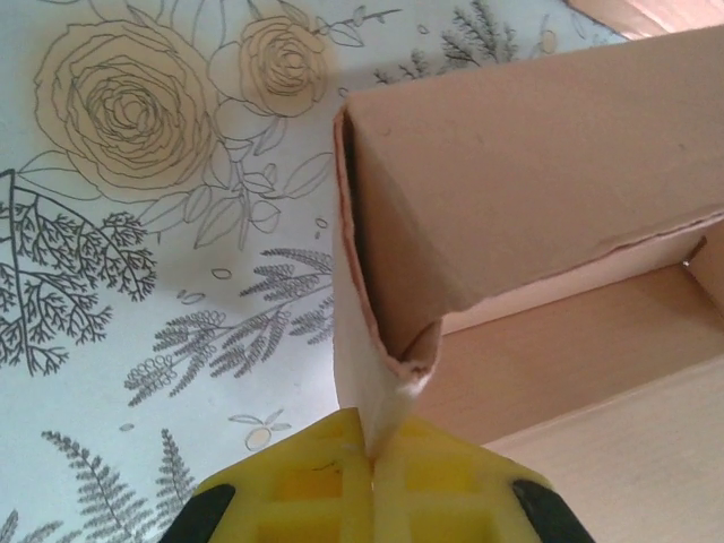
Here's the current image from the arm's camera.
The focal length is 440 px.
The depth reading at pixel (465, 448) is 0.072 meters.
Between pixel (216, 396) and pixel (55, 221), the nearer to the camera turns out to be pixel (55, 221).
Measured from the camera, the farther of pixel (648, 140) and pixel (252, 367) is pixel (252, 367).
